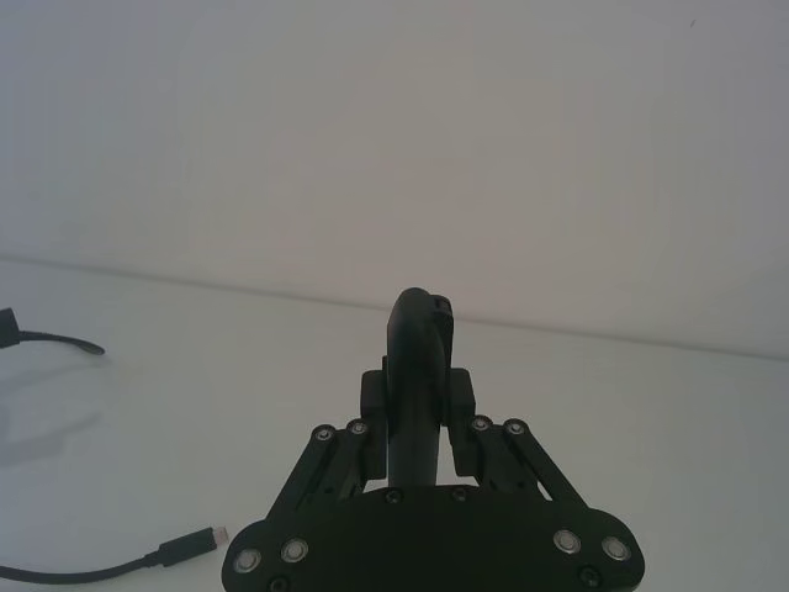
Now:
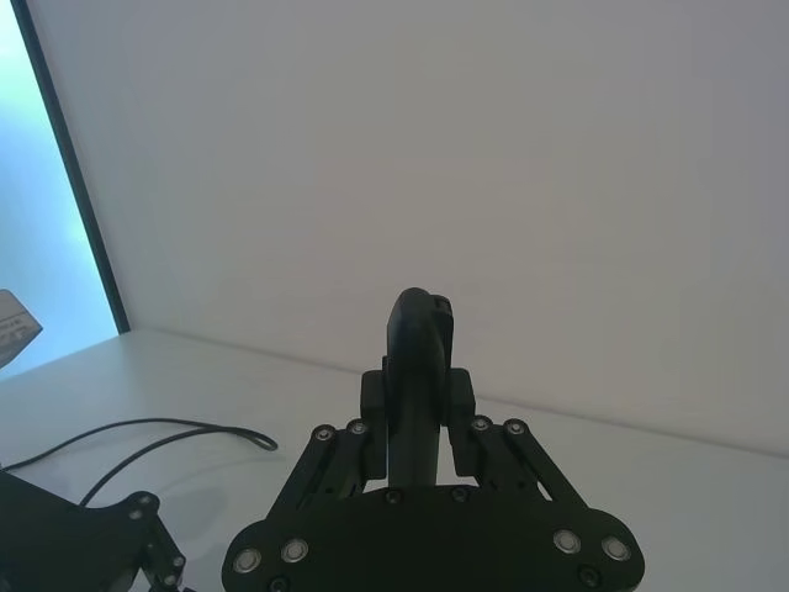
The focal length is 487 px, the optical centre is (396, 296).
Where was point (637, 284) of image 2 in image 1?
[481, 186]
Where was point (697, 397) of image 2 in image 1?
[524, 291]
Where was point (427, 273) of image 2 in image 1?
[282, 173]
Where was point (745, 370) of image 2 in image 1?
[562, 265]
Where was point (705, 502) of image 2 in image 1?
[528, 370]
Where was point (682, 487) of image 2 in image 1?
[511, 361]
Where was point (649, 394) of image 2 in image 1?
[486, 290]
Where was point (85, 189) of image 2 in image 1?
out of view
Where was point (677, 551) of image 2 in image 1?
[506, 407]
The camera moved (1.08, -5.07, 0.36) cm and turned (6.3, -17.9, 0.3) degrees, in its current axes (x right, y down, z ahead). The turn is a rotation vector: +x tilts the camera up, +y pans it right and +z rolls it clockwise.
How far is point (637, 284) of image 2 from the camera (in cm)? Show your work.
Match in image 1: (481, 186)
Lens distortion: small
With the camera's turn undone = (481, 186) rotated by (-6.3, 17.9, -0.3) degrees = (649, 232)
Parallax in y = 232 - 284 = -52 px
Pixels from centre = 232 - 296 = -64 px
Depth = (focal length * move down - pixels from centre * move ahead) / parallax = (487 * (-5.07) - (-64) * 0.36) / (-52) = (-2469.09 - (-23.04)) / (-52) = -2446.05 / (-52) = 47.0 cm
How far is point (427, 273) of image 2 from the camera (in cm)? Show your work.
Match in image 1: (282, 173)
Lens distortion: small
With the camera's turn undone = (282, 173) rotated by (-6.3, 17.9, -0.3) degrees = (437, 231)
Parallax in y = 231 - 273 = -42 px
Pixels from centre = 231 - 296 = -65 px
Depth = (focal length * move down - pixels from centre * move ahead) / parallax = (487 * (-5.07) - (-65) * 0.36) / (-42) = (-2469.09 - (-23.4)) / (-42) = -2445.69 / (-42) = 58.2 cm
